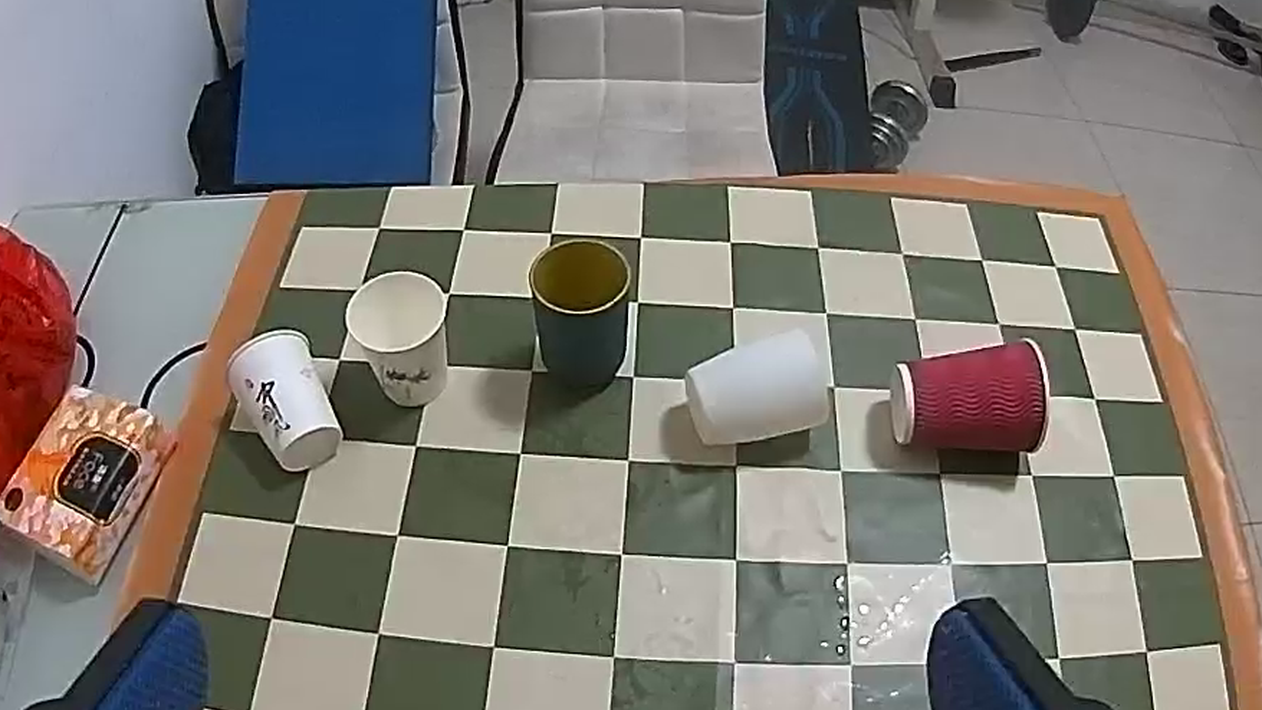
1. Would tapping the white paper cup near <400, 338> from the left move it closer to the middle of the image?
Yes
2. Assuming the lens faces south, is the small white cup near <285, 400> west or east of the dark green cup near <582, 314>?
East
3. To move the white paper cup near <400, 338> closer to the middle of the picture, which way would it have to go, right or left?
Right
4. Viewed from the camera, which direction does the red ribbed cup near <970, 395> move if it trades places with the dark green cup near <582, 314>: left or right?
Left
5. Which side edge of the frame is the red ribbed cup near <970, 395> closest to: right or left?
Right
